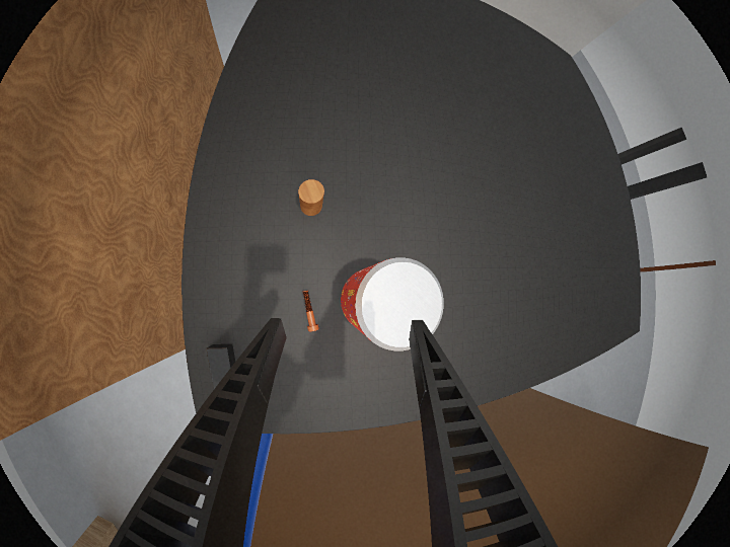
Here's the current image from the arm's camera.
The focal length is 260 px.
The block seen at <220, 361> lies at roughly 239 mm from the camera.
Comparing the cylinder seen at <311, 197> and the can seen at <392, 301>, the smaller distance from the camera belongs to the can.
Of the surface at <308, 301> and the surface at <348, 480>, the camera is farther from the surface at <348, 480>.
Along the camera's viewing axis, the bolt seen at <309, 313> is 276 mm out.
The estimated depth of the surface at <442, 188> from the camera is 331 mm.
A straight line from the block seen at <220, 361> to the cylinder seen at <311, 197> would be 203 mm long.
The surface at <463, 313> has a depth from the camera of 326 mm.
